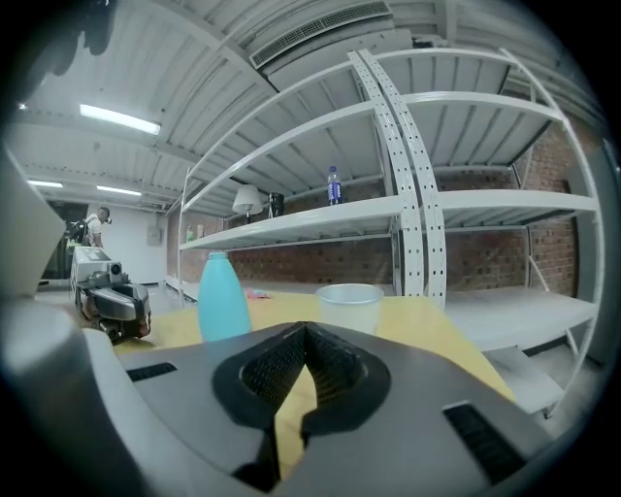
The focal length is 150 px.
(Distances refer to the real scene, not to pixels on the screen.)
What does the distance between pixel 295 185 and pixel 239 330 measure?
1127mm

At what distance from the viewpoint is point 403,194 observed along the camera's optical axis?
0.35 m

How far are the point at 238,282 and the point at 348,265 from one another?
956 millimetres

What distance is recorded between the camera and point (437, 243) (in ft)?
1.03

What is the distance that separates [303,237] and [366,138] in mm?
704

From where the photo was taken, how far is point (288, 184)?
1102mm

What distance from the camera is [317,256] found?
1.20 m

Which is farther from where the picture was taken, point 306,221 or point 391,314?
point 306,221

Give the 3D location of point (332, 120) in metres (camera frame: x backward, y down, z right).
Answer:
(-0.469, -0.509, 0.100)

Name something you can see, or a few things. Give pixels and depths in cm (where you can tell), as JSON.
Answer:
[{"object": "cup", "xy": [348, 301]}, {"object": "container", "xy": [221, 297], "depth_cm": 18.2}]

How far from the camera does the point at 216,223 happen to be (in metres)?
2.03

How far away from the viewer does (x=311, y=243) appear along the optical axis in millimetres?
1233

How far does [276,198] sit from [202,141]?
2.49 meters

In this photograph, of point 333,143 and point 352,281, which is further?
point 352,281

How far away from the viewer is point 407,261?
348 mm

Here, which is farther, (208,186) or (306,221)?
(208,186)

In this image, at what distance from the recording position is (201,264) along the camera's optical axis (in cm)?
228.5

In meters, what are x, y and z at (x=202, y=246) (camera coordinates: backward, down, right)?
(-1.057, -0.025, -0.858)
